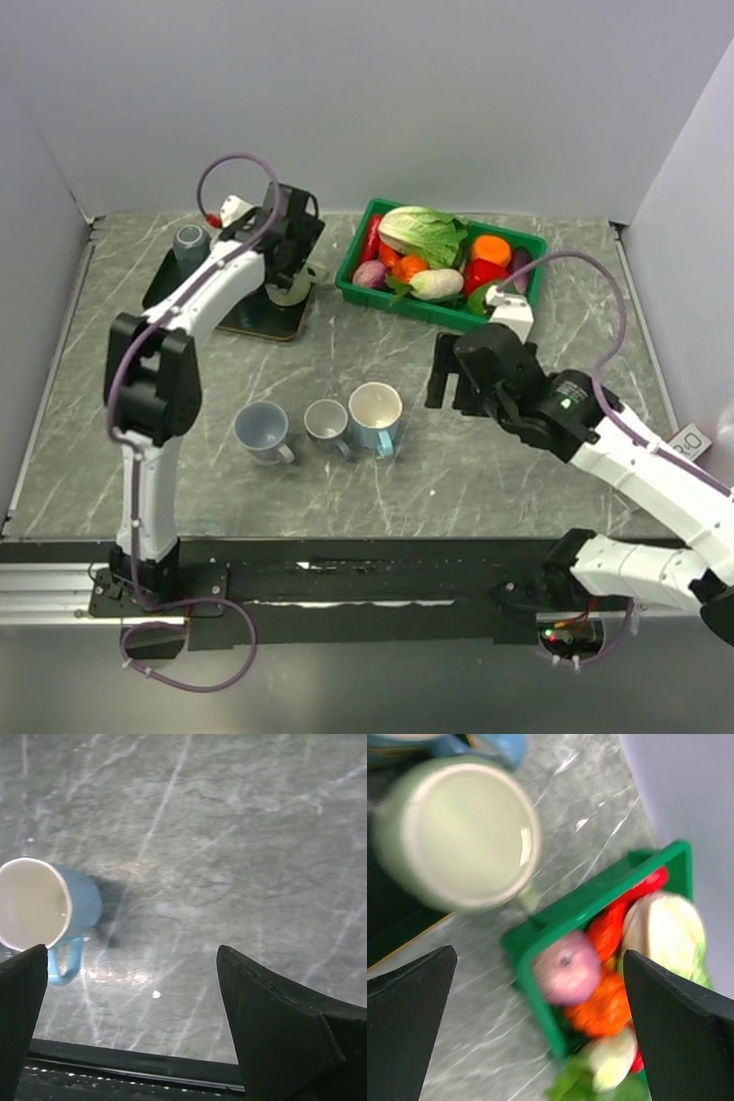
Is the black rail at x=122, y=1063 positioned less than 160 millimeters from the arm's fingertips? Format: JSON
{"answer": false}

